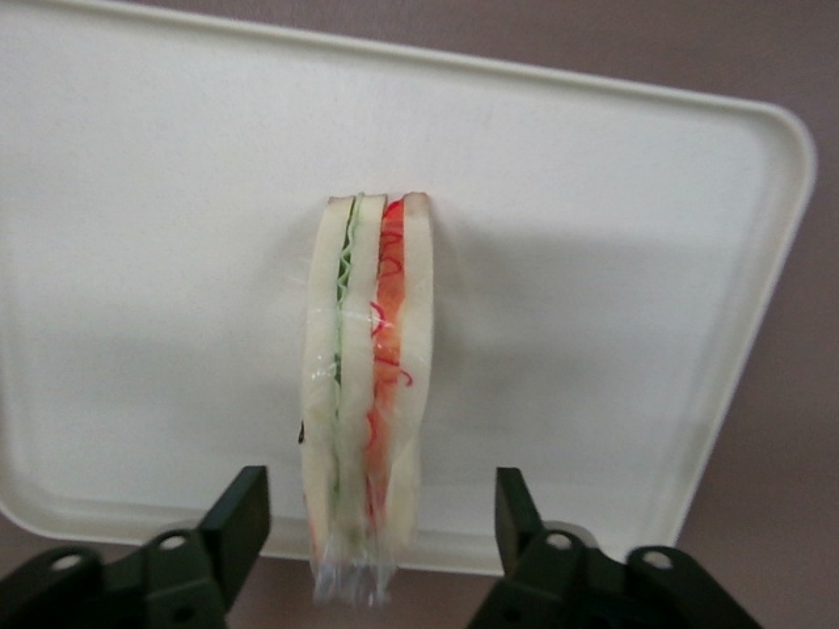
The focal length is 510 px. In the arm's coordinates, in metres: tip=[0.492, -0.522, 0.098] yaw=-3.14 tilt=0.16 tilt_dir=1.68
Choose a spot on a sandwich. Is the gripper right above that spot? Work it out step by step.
Sandwich: pixel (365, 392)
Going straight down, the gripper lands at: (386, 472)
Gap right in the image ≈ -0.008 m
Gap up in the image ≈ 0.020 m
Image right, in the arm's axes = (cos(yaw), sin(yaw)) = (cos(-3.14), sin(-3.14)) = (-1.000, -0.002)
Image up, in the arm's axes = (-sin(yaw), cos(yaw)) = (0.002, -1.000)
Move = gap right × image right + gap up × image up = -0.008 × (-1.000, -0.002) + 0.020 × (0.002, -1.000) = (0.008, -0.020) m
New position = tip + move = (0.492, -0.522) + (0.008, -0.020) = (0.500, -0.542) m
Distance to move = √(0.008² + (-0.020)²) = 0.022 m
Lined up (within 0.02 m)? 0.022 ≥ 0.02, so no
